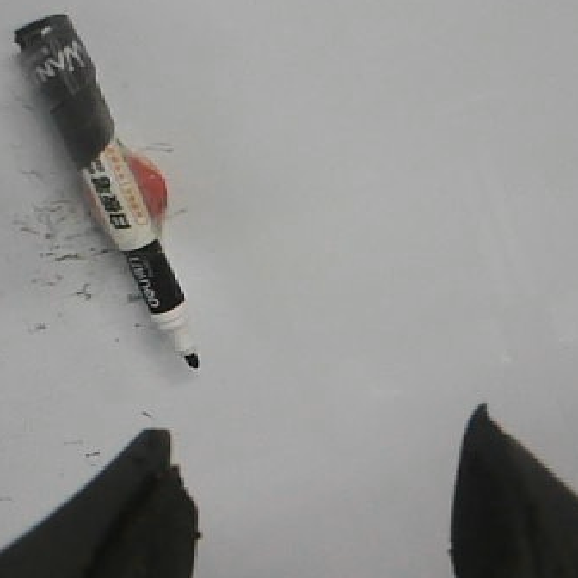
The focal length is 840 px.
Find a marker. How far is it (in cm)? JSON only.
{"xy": [55, 59], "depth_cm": 27.1}
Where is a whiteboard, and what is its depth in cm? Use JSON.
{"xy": [544, 172], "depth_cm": 35.4}
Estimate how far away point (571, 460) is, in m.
0.427
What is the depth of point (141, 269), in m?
0.310
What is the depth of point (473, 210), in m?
0.355
